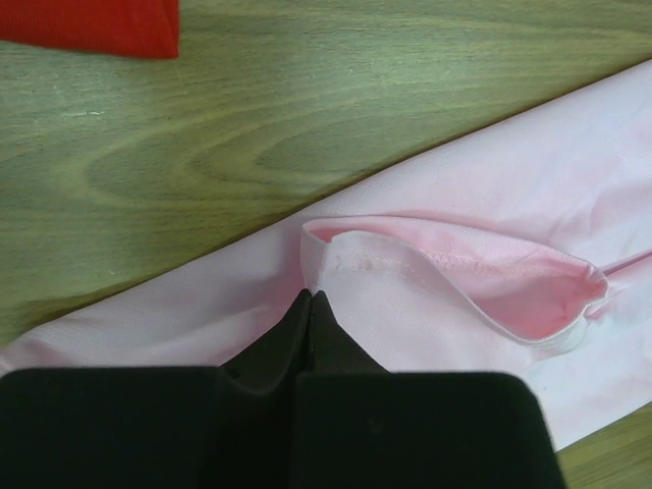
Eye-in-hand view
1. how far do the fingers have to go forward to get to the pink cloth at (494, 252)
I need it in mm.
About 37 mm
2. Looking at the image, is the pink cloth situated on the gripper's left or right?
Right
